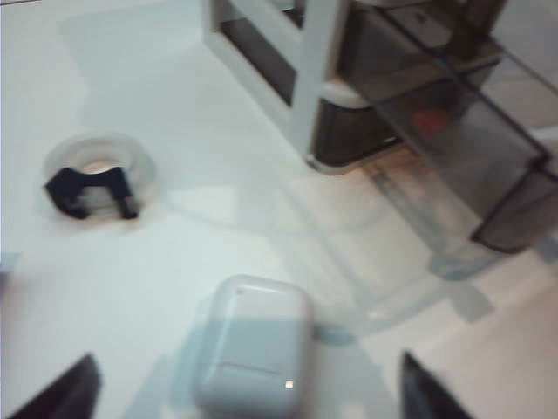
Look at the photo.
In the left-right direction, the black clip is displaced from the claw by 97 millimetres left.
